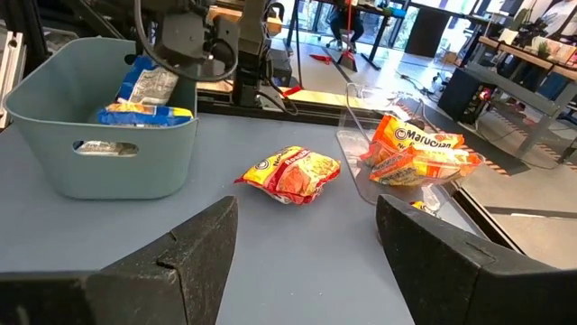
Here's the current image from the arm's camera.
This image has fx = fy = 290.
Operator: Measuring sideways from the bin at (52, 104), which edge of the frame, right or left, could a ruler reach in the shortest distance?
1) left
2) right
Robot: 1)
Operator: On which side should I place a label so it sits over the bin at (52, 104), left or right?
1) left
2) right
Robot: 1)
